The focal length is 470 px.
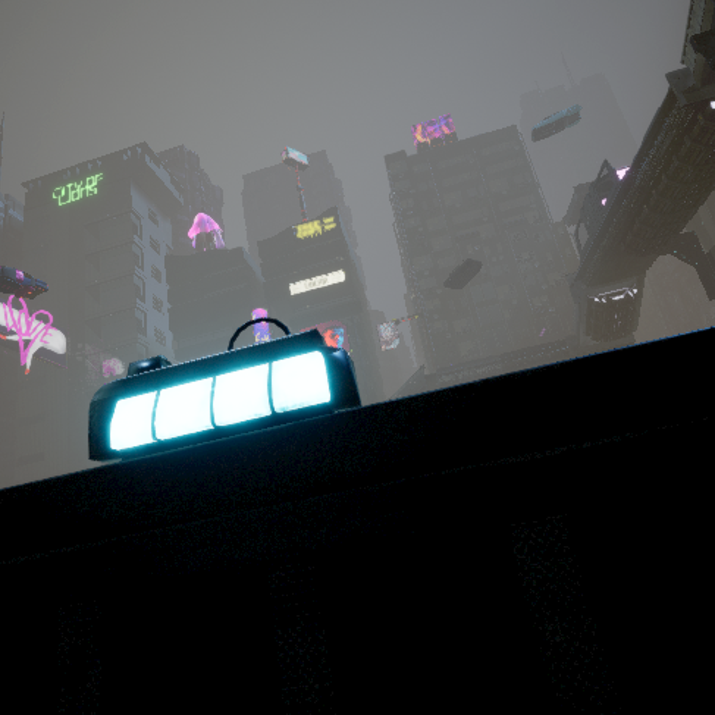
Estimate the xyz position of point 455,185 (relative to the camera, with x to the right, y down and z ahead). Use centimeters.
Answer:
(1307, -2261, 6458)

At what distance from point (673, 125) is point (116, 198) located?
81.9m

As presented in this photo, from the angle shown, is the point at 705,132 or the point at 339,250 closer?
the point at 705,132

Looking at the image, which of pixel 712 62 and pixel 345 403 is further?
pixel 712 62

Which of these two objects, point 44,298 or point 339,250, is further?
point 44,298

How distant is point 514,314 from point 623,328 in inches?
700

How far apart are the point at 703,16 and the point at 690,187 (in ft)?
26.3

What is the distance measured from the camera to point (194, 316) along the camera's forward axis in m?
65.2

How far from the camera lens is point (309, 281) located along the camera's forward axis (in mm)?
62759

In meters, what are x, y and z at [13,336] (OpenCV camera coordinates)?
(-46.71, -2.60, 63.85)

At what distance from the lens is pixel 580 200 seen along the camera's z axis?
47927mm

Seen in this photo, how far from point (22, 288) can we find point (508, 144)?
2379 inches

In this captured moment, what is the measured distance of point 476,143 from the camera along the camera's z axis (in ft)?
217

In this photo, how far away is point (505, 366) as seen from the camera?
44.7m

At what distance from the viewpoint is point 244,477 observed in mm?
2035

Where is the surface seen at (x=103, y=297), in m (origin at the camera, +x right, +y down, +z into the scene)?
(-40.71, -9.39, 75.86)

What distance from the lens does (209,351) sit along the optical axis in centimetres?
6432

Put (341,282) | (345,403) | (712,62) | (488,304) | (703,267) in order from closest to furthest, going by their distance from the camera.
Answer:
(345,403)
(712,62)
(703,267)
(488,304)
(341,282)

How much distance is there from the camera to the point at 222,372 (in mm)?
2236

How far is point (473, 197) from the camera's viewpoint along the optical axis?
6303 cm

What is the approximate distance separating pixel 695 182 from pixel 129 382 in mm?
31017

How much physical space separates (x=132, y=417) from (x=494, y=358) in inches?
1767

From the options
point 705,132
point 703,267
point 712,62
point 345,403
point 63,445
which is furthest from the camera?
point 63,445
